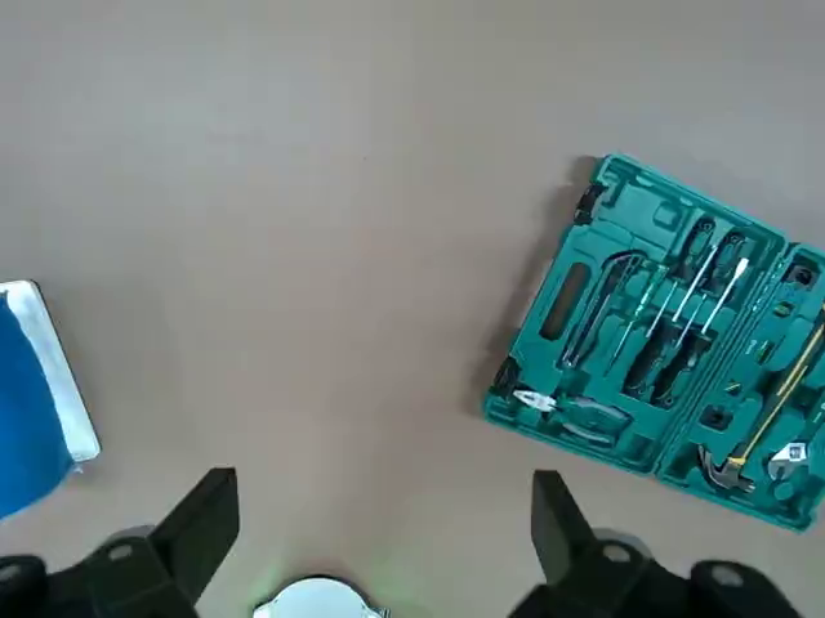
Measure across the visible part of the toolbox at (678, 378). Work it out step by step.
Real size ≈ 35.6 cm
Edges: (644, 472), (739, 213)
Size in the image = √((739 − 644)² + (472 − 213)²) = 276 px
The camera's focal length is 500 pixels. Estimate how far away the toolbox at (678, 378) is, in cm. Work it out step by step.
Distance = focal length × real size / size in the image = 500 × 35.6 / 276 = 64.5 cm
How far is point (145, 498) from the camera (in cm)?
68.0
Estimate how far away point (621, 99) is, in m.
0.575
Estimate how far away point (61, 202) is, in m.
0.572
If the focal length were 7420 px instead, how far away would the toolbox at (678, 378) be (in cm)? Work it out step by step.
Distance = focal length × real size / size in the image = 7420 × 35.6 / 276 = 957.1 cm
